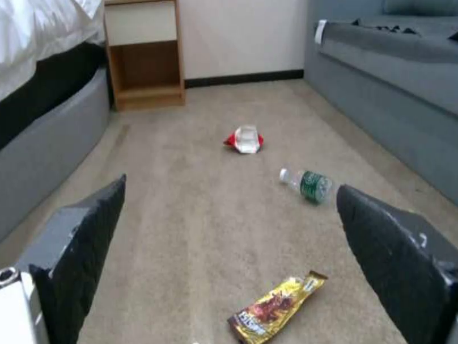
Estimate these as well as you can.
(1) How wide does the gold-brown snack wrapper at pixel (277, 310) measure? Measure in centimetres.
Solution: 6.6cm
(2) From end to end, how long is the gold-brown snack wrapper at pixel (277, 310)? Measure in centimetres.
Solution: 20.9cm
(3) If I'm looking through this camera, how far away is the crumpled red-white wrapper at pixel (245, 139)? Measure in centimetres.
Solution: 110.6cm
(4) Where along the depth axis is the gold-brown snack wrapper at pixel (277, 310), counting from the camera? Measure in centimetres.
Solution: 56.6cm
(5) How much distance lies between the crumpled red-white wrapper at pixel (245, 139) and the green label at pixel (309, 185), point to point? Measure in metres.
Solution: 0.360m
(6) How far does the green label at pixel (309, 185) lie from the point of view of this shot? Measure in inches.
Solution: 32.0in
